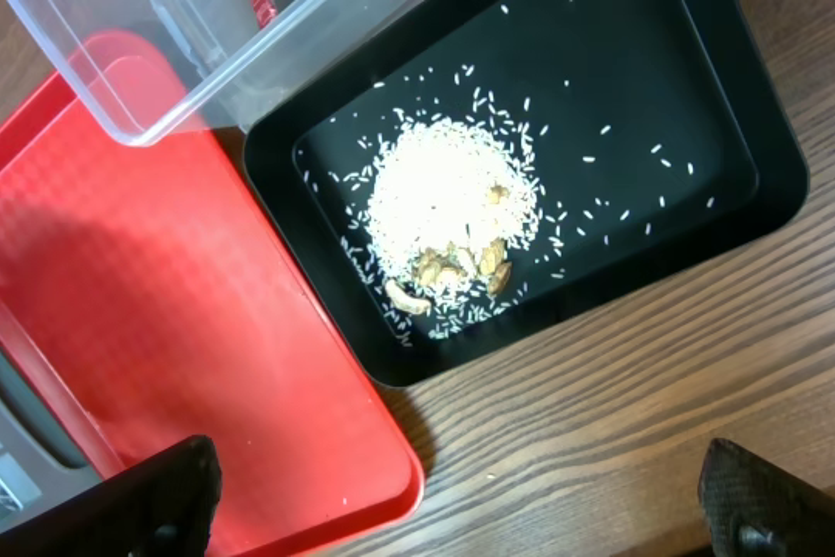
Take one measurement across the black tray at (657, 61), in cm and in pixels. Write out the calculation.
Real span ≈ 27.8 cm
Edges: (289, 248), (755, 49)
Apparent span = √((755 - 289)² + (248 - 49)²) = 507 px
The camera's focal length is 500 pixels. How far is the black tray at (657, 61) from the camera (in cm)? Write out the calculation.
Distance = focal length × real span / apparent span = 500 × 27.8 / 507 = 27.4 cm
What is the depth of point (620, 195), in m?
0.295
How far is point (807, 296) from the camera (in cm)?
28.9
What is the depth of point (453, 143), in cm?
30.6
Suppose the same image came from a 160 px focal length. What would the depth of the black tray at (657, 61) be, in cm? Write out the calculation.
Distance = focal length × real span / apparent span = 160 × 27.8 / 507 = 8.8 cm
